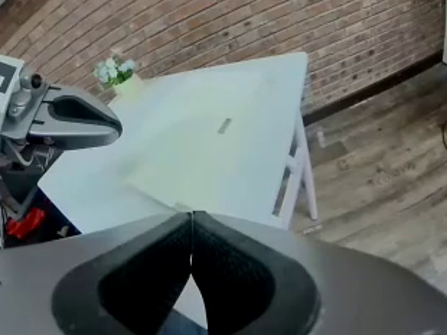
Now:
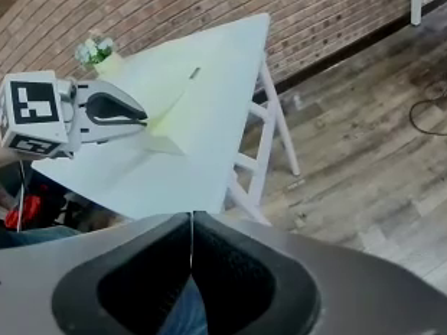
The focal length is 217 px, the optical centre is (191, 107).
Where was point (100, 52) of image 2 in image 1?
[120, 74]
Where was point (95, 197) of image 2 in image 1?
hidden
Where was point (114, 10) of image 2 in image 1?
[138, 29]
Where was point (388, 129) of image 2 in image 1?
[413, 176]
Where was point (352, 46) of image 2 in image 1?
[382, 83]
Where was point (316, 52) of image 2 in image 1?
[344, 87]
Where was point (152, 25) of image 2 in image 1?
[176, 47]
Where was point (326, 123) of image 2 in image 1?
[350, 165]
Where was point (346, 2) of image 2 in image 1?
[380, 37]
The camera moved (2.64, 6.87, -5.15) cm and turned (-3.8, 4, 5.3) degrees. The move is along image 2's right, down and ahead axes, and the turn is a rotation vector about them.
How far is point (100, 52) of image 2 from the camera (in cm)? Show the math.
In image 1: (120, 74)
Lens distortion: too large to triangulate
Depth by eye ≈ 82.1 cm
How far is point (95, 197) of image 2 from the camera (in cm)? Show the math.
In image 1: hidden, so can't triangulate
Depth by eye ≈ 42.7 cm
